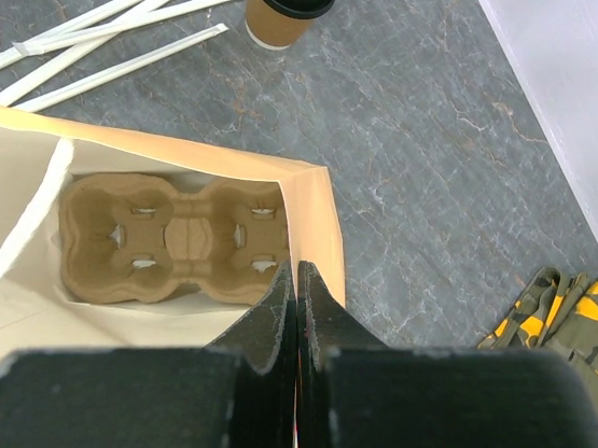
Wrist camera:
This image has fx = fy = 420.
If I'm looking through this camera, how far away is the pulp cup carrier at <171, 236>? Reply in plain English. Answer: The depth of the pulp cup carrier at <171, 236> is 34.5 cm.
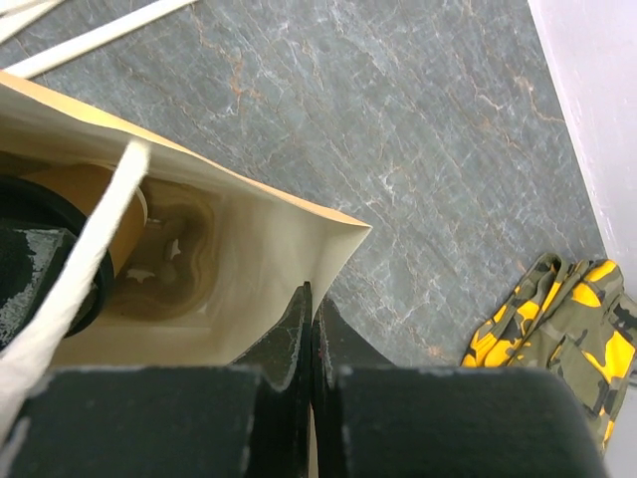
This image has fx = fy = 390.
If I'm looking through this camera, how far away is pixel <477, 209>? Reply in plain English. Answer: The depth of pixel <477, 209> is 47.9 cm.
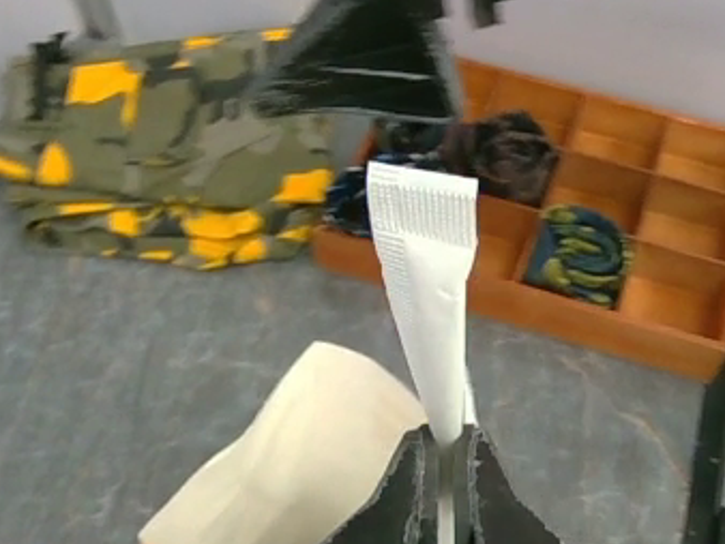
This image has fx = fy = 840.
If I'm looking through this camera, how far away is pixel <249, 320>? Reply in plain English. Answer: The depth of pixel <249, 320> is 71.1 cm.
